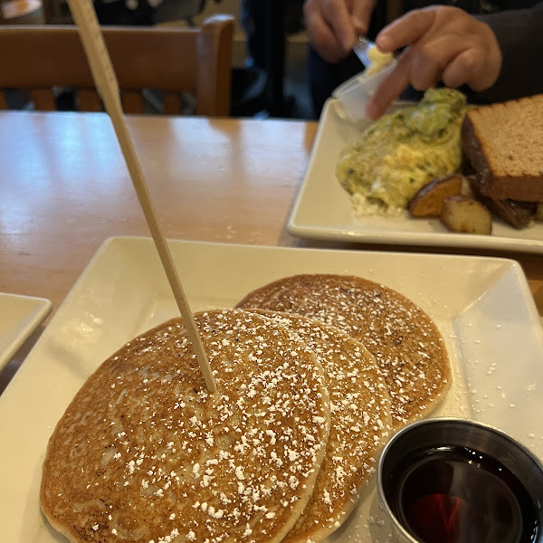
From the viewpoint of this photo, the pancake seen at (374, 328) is 47 cm away.
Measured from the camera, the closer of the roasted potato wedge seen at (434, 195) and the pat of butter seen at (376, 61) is the roasted potato wedge.
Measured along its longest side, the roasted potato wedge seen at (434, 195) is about 4 cm.
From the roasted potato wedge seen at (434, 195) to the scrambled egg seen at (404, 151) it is 5 cm.
